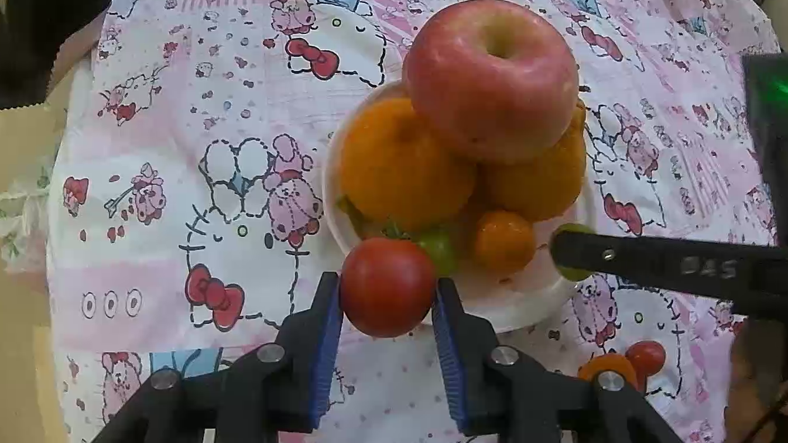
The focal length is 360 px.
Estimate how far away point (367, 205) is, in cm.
20.2
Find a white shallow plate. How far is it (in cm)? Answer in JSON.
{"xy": [515, 301], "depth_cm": 21.0}
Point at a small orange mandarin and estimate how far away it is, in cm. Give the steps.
Location: (505, 246)
Endpoints: (504, 210), (504, 274)
Size in the image = 274 − 210 = 64 px
True size ≈ 3.9 cm
Depth = focal length × true size ÷ size in the image = 360 × 3.9 ÷ 64 = 21.9 cm
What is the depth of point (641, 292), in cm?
23.1
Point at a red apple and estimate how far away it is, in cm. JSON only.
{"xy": [492, 77], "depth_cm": 12.9}
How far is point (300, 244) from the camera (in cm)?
22.0
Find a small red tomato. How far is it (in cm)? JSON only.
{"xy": [388, 278], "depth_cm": 10.9}
